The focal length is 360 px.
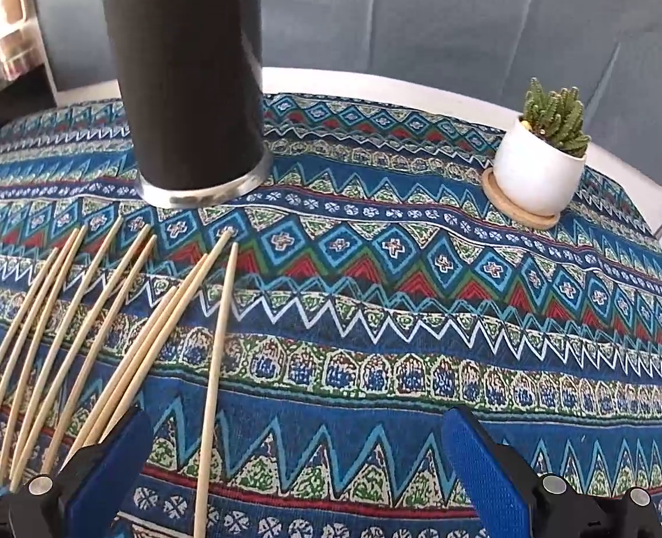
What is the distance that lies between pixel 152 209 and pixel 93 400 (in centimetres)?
15.3

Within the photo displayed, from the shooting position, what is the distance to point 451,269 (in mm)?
234

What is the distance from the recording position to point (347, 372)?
17.6 centimetres

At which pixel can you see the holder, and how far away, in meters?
[189, 90], 0.193 meters

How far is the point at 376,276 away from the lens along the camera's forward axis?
0.217 metres

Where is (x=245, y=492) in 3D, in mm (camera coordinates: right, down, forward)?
(-35, 96, 130)

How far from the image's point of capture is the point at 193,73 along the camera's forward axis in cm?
18.6

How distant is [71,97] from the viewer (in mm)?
504

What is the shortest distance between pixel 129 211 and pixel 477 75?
0.475 metres

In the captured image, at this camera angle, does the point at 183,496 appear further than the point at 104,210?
No

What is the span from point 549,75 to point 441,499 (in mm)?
546

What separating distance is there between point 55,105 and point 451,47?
0.717m

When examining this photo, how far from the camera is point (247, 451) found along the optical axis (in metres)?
0.144

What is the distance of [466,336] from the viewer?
196mm

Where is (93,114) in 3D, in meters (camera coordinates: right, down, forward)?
(-0.312, -0.222, 0.378)

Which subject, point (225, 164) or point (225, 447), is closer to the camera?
point (225, 447)

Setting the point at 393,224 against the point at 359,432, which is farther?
the point at 393,224

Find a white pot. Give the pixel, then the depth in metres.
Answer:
(542, 166), 0.242 metres

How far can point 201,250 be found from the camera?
223 millimetres
